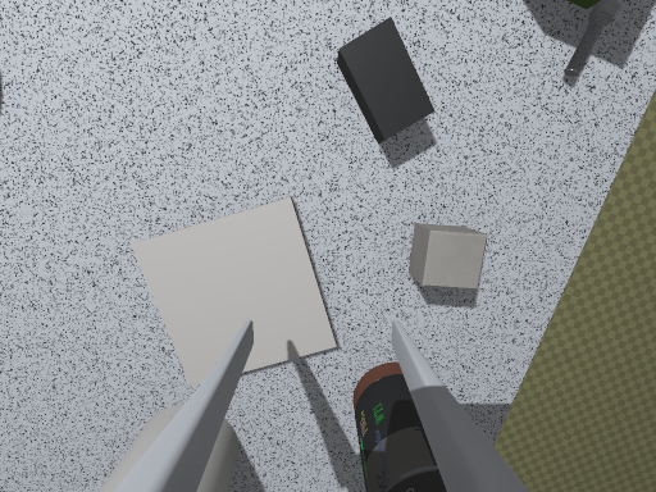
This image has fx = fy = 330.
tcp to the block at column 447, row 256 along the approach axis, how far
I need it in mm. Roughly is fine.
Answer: 19
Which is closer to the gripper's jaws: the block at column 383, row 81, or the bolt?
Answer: block
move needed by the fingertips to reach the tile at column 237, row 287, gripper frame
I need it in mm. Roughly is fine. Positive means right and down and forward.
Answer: (-56, -10, 43)
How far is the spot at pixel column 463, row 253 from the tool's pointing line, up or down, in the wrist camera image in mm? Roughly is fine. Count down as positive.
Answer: -39
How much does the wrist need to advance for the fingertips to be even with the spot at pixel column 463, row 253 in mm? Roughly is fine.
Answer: 20
